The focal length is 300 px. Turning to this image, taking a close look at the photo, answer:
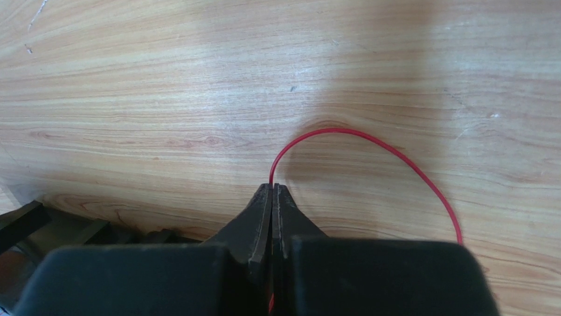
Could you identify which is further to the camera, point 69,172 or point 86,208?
point 86,208

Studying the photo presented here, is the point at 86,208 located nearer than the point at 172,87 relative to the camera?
No

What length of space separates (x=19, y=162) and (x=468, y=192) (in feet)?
1.067

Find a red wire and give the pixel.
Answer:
(328, 130)

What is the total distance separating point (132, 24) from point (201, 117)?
0.176 feet

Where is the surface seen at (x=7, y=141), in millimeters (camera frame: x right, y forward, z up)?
(-224, 238, 13)

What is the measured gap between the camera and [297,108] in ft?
0.439

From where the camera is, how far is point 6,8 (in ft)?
0.526

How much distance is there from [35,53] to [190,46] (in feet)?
0.362

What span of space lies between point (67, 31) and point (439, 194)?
20.2 centimetres

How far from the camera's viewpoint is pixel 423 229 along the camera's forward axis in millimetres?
146

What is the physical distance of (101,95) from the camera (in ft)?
0.563

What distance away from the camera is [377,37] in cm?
10.8

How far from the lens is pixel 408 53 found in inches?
4.23

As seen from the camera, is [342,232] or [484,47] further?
[342,232]

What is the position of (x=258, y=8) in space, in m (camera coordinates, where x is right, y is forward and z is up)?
(-0.009, 0.116, 0.058)

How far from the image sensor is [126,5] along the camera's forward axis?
0.134 metres

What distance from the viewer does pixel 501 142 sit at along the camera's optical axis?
113mm
